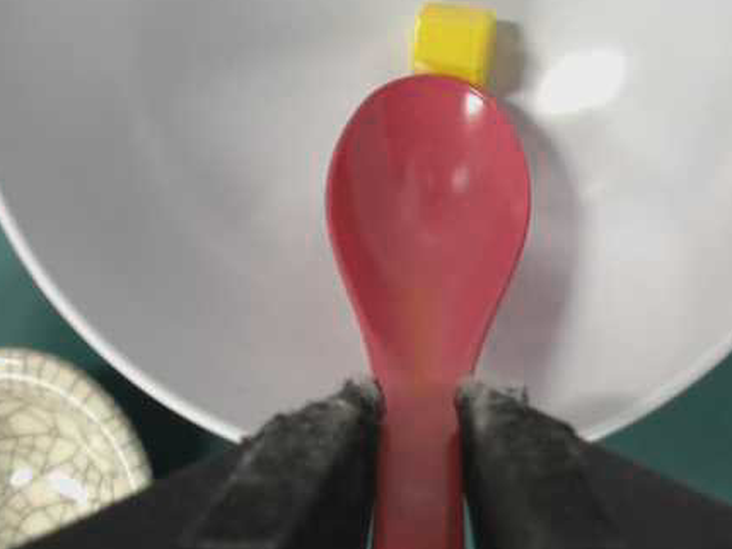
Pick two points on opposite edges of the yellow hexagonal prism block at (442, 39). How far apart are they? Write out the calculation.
True size ≈ 1.5 cm
Edges: (415, 34), (493, 51)
Apparent size = √((493 − 415)² + (51 − 34)²) = 80 px
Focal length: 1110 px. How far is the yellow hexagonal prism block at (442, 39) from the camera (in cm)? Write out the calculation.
Depth = focal length × true size ÷ apparent size = 1110 × 1.5 ÷ 80 = 20.8 cm
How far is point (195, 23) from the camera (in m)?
0.214
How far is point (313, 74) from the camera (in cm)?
22.4
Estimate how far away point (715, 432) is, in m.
0.246
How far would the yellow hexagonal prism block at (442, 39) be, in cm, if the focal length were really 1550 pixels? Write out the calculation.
Depth = focal length × true size ÷ apparent size = 1550 × 1.5 ÷ 80 = 29.1 cm
